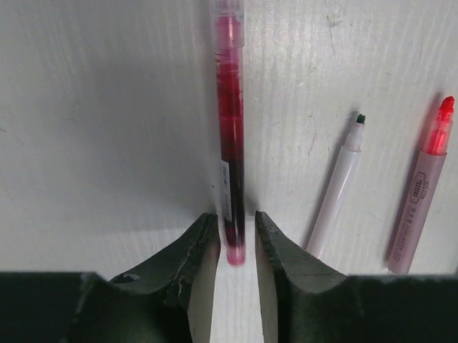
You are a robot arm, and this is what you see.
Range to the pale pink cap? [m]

0.155 metres

